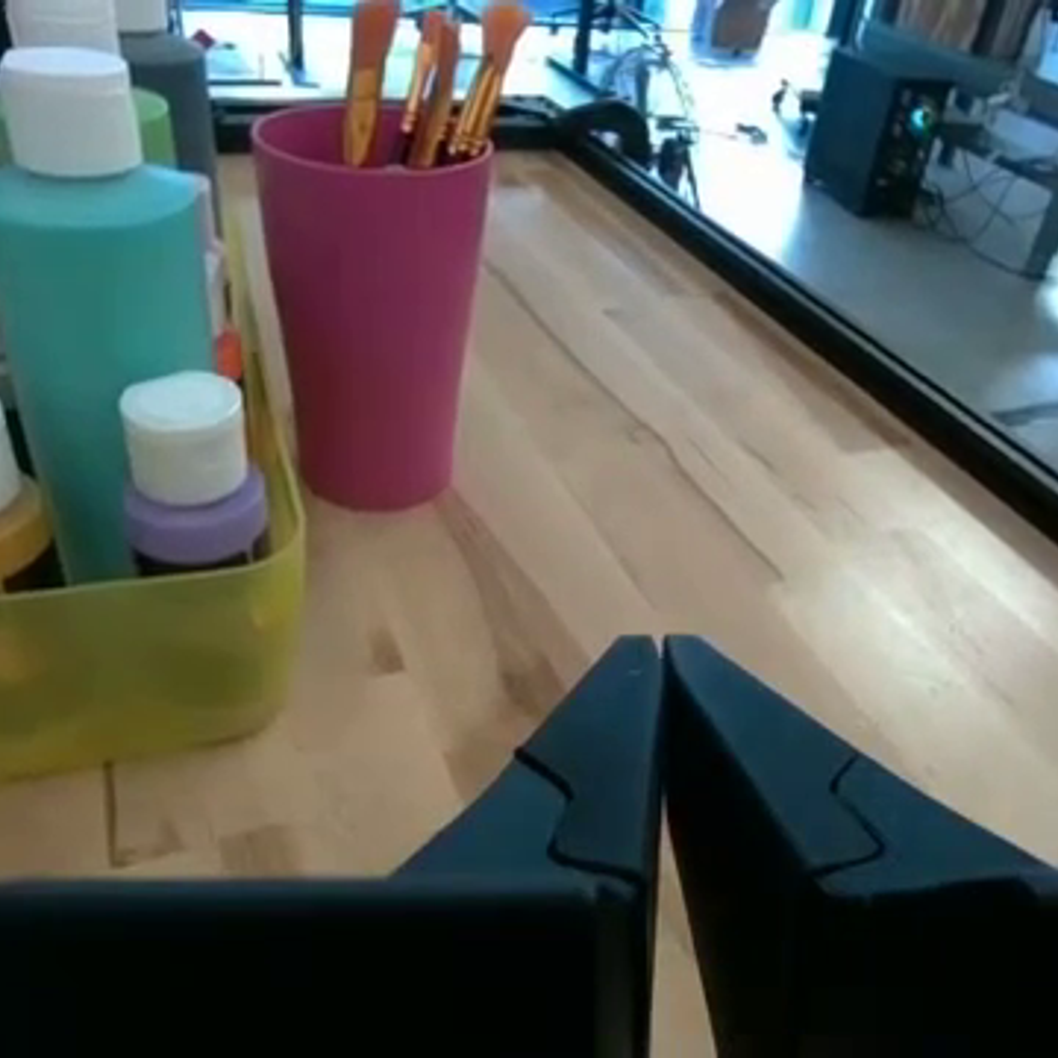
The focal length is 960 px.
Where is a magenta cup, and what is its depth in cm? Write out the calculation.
Location: (374, 230)
Edge pixels: (277, 308), (471, 308)
Span in pixels = 471 - 277 = 194 px
Real span: about 6.4 cm
Depth = focal length * real span / span in pixels = 960 * 6.4 / 194 = 31.7 cm
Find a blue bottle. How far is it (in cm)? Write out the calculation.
Location: (86, 218)
Edge pixels: (2, 329), (205, 282)
Span in pixels = sqrt((205 - 2)^2 + (329 - 282)^2) = 208 px
Real span: about 4.7 cm
Depth = focal length * real span / span in pixels = 960 * 4.7 / 208 = 21.7 cm
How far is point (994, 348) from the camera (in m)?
2.67
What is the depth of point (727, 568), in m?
0.36
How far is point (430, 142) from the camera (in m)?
0.31
